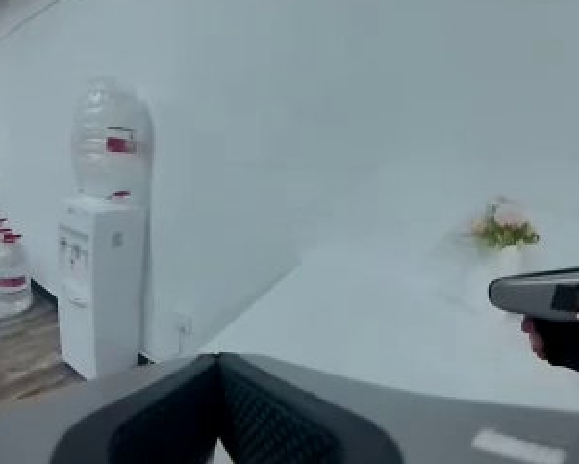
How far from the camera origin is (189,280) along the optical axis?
1136 mm

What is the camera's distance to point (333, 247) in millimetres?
950

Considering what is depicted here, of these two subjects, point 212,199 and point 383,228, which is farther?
point 212,199

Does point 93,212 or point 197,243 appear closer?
point 93,212

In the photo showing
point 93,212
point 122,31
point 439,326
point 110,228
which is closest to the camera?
point 439,326

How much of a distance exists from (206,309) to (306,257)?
47.6 centimetres

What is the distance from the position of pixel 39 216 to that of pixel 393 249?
80.08 inches

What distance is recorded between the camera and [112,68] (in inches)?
44.41

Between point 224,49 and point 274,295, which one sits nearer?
point 274,295

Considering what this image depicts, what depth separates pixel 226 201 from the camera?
40.98 inches

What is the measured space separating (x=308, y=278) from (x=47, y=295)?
186.9cm

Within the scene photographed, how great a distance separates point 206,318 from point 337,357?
789mm

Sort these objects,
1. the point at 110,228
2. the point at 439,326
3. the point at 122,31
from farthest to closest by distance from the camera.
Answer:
the point at 122,31
the point at 110,228
the point at 439,326

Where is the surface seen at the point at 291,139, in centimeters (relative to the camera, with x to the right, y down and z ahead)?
(1.3, -30.5, 94.1)

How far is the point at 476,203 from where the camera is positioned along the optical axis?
0.812 m

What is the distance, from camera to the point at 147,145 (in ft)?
3.634

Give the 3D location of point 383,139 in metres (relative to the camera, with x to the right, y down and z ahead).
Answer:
(0.291, -0.274, 0.863)

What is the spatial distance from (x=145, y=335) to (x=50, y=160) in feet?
4.005

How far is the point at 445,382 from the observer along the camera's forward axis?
0.449 m

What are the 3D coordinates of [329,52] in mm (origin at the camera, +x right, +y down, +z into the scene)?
(152, -576, 864)

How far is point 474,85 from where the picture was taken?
2.511 ft

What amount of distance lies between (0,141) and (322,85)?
8.420 feet

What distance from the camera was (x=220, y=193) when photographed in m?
1.044
